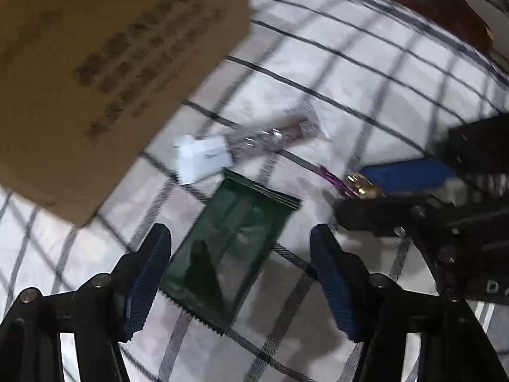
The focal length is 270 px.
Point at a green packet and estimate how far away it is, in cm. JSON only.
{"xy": [213, 270], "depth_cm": 14.2}
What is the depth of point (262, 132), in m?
0.17
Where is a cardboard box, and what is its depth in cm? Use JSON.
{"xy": [55, 74], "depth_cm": 9.6}
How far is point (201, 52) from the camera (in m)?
0.19
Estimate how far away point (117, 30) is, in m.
0.11
